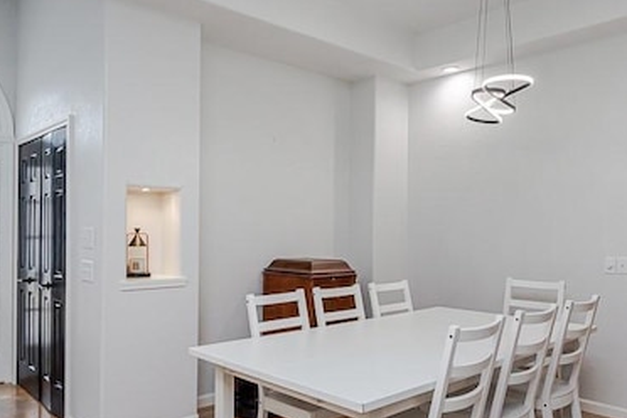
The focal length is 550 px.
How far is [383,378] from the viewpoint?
212 cm

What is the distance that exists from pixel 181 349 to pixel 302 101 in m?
2.39

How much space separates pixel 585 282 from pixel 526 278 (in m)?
0.43

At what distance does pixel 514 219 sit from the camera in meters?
4.49

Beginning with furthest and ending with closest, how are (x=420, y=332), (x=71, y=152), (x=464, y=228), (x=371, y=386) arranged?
(x=464, y=228) > (x=71, y=152) > (x=420, y=332) > (x=371, y=386)

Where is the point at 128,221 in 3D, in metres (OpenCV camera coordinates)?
(-1.28, 0.09, 3.72)

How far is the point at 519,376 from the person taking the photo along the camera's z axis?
2.51 meters

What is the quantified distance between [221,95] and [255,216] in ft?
3.24

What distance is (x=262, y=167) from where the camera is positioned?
14.8ft

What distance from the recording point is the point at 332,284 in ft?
13.5

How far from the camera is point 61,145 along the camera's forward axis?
3787 mm

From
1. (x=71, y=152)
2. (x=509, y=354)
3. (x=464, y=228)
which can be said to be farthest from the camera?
(x=464, y=228)

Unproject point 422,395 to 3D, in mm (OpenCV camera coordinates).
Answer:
(432, 745, 2151)

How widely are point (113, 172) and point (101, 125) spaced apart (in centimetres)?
29

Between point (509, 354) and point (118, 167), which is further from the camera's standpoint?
point (118, 167)

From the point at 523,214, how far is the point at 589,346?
110cm

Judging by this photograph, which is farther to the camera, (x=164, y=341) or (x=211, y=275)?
(x=211, y=275)

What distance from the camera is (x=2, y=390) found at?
4.32m

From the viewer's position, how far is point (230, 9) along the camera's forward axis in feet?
11.7

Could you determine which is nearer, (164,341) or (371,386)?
(371,386)

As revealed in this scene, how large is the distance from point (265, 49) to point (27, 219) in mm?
2383

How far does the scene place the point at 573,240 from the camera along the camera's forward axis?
4.17 metres

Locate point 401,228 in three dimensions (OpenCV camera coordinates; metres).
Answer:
(0.82, 0.19, 5.14)
